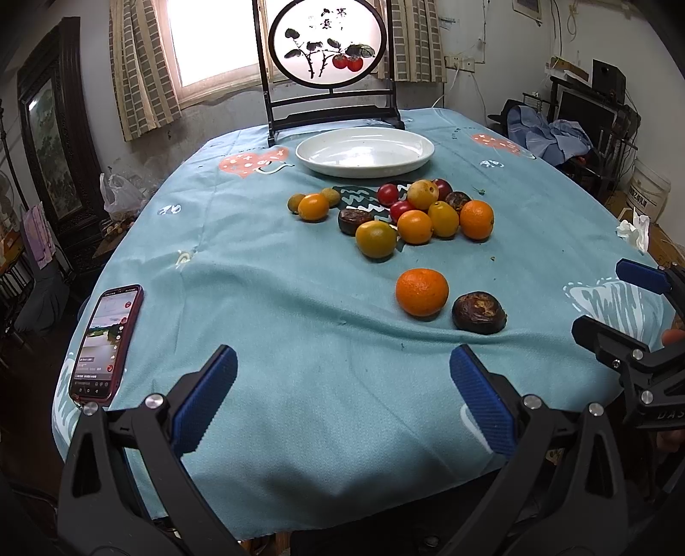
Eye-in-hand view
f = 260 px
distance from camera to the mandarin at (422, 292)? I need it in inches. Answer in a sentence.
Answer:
From the lens, the mandarin at (422, 292) is about 7.8 in away.
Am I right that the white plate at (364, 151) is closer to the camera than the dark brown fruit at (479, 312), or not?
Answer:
no
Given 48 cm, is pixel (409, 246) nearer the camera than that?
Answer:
yes
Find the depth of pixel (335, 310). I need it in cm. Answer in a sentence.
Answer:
Pixel (335, 310) sits 21.2 cm from the camera.
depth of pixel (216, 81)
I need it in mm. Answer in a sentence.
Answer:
From where the picture was taken, pixel (216, 81) is about 948 mm away.
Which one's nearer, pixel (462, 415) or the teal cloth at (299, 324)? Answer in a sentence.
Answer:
The nearer to the camera, of pixel (462, 415) and the teal cloth at (299, 324), is pixel (462, 415).
